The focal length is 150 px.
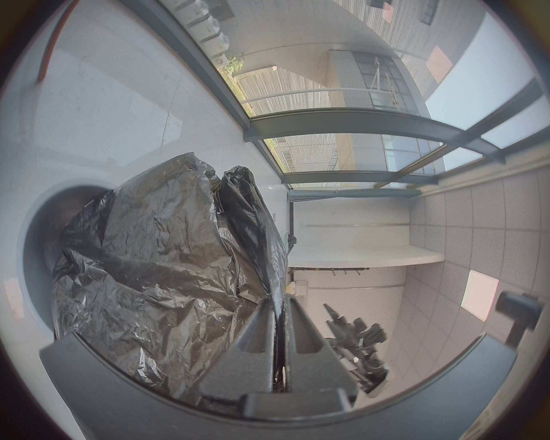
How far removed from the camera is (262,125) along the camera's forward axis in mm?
902

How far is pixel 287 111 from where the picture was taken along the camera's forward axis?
86.7 centimetres

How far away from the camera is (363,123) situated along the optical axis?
77.8cm

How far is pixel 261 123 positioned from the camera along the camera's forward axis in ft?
2.965

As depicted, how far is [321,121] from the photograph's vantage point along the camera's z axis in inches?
32.59

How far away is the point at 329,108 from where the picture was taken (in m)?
0.810

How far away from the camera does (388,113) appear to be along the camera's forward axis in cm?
73.3
